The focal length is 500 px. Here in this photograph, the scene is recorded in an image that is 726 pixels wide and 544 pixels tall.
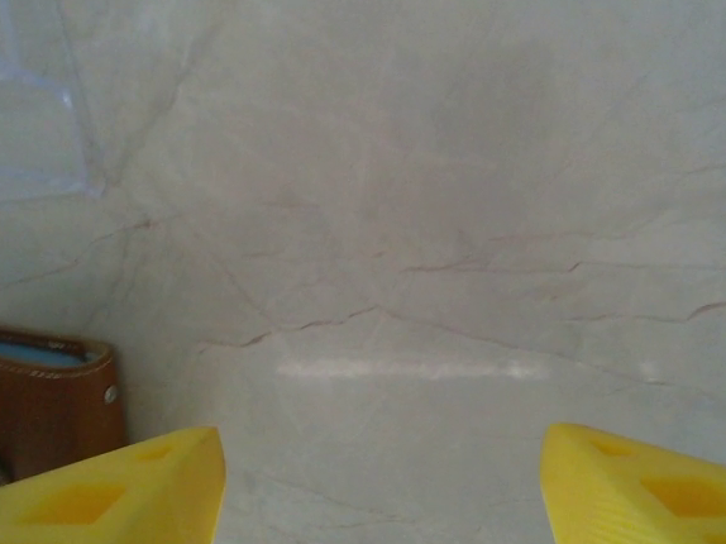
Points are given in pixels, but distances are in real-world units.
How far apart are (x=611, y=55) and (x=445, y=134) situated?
0.045 metres

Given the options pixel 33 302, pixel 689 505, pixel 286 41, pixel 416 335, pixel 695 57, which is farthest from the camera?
pixel 33 302

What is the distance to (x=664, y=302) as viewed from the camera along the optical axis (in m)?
0.137

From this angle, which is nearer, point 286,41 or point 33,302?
point 286,41

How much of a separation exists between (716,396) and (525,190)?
83 millimetres

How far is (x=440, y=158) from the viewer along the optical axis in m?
0.139

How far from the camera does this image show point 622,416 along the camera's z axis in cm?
15.1

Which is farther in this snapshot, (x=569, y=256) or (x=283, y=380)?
(x=283, y=380)

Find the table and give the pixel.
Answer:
(479, 148)

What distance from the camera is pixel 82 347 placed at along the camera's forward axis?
188mm

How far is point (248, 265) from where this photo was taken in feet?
0.540

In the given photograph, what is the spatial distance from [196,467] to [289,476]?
11.7cm

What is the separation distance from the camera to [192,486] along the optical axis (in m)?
0.081

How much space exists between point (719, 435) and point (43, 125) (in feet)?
0.770

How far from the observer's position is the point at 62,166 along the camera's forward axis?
0.554ft

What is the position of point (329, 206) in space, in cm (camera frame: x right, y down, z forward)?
(-1.0, -2.0, 15.1)

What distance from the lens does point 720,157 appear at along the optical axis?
123 mm

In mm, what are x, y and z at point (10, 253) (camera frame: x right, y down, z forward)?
(-132, -7, 187)
